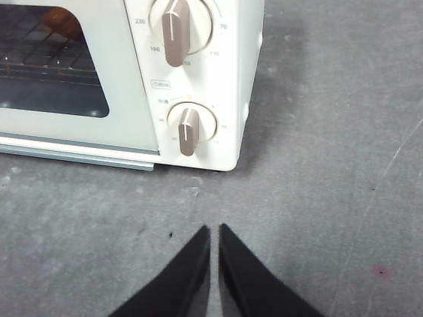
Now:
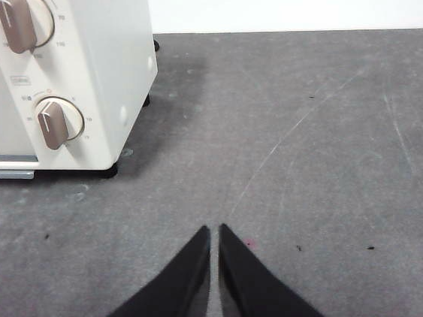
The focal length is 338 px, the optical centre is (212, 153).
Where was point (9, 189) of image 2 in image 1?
[124, 175]
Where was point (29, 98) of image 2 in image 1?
[166, 101]
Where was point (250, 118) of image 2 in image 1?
[365, 108]
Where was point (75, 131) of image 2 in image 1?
[206, 136]
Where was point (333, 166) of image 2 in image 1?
out of view
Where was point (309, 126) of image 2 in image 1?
out of view
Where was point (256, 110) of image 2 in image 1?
[370, 97]
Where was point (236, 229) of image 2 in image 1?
[365, 252]
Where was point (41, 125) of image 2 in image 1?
[180, 134]
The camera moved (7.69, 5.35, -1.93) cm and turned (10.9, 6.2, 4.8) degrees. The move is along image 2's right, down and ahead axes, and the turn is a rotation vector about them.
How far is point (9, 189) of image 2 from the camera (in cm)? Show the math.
Match in image 1: (124, 175)
Lens distortion: small
Without the rotation = (124, 175) rotated by (-10.9, -6.2, -4.8) degrees = (85, 253)
Disparity in x = 85 − 9 = 76 px
Pixels from centre = 85 − 212 = -127 px
Depth = (focal length × move right − pixels from centre × move ahead) / disparity = (338 × 7.69 − (-127) × (-1.93)) / 76 = (2599.22 − 245.11) / 76 = 2354.11 / 76 = 31.0 cm
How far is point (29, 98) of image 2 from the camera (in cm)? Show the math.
Match in image 1: (166, 101)
Lens distortion: small
Without the rotation = (166, 101) rotated by (-10.9, -6.2, -4.8) degrees = (127, 171)
Disparity in x = 127 − 29 = 98 px
Pixels from centre = 127 − 212 = -85 px
Depth = (focal length × move right − pixels from centre × move ahead) / disparity = (338 × 7.69 − (-85) × (-1.93)) / 98 = (2599.22 − 164.05) / 98 = 2435.17 / 98 = 24.8 cm
